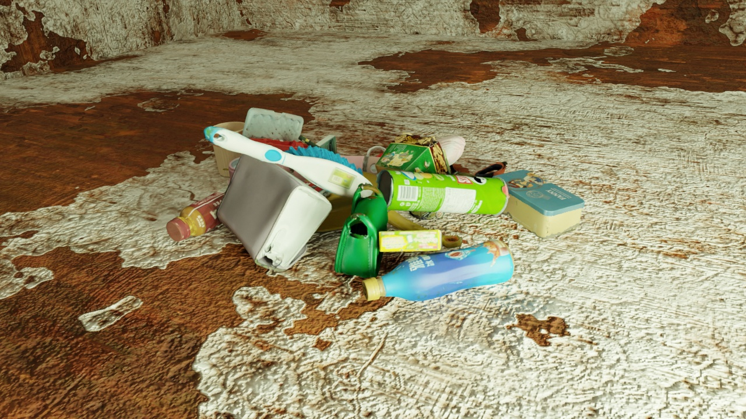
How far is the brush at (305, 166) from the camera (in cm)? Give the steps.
Edge pixels: (207, 127), (357, 187)
Actual size across the line of sight ≈ 25.7 cm
Apparent size = √((357 − 207)² + (187 − 127)²) = 162 px
Focal length ≈ 530 px
Distance = focal length × actual size ÷ apparent size = 530 × 25.7 ÷ 162 = 84.1 cm
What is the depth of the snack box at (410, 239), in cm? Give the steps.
Edge pixels: (378, 241), (441, 239)
Actual size across the line of sight ≈ 9.7 cm
Apparent size = √((441 − 378)² + (241 − 239)²) = 63 px
Distance = focal length × actual size ÷ apparent size = 530 × 9.7 ÷ 63 = 81.6 cm
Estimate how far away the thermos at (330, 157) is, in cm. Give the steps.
Edge pixels: (289, 147), (362, 168)
Actual size across the line of sight ≈ 16.0 cm
Apparent size = √((362 − 289)² + (168 − 147)²) = 76 px
Distance = focal length × actual size ÷ apparent size = 530 × 16.0 ÷ 76 = 111.6 cm
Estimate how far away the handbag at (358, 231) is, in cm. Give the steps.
Edge pixels: (371, 185), (354, 275)
Actual size across the line of sight ≈ 14.4 cm
Apparent size = √((371 − 354)² + (275 − 185)²) = 92 px
Distance = focal length × actual size ÷ apparent size = 530 × 14.4 ÷ 92 = 83.0 cm
